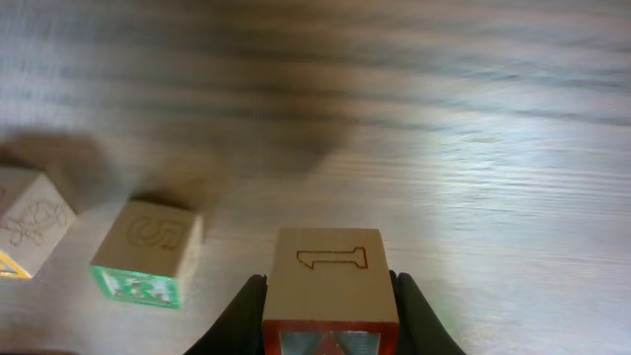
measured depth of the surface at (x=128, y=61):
8.6 cm
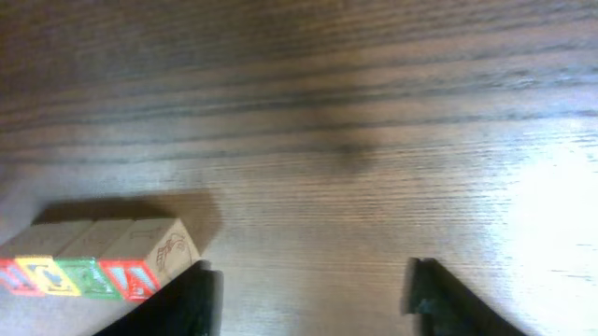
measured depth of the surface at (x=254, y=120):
12.0 cm
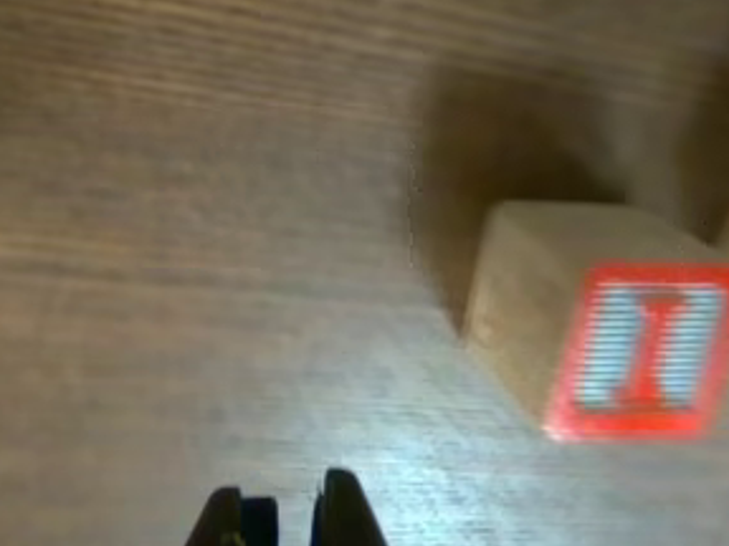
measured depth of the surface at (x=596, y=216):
15.4 cm
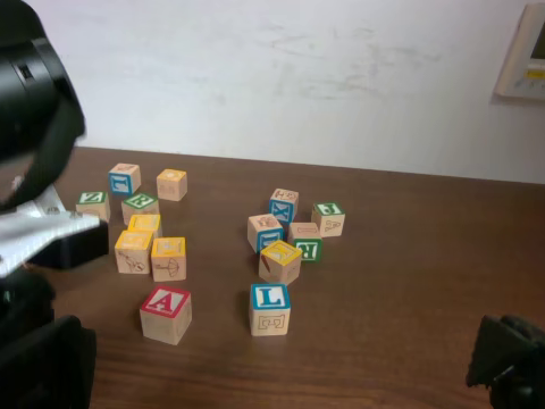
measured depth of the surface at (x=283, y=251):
35.7 cm
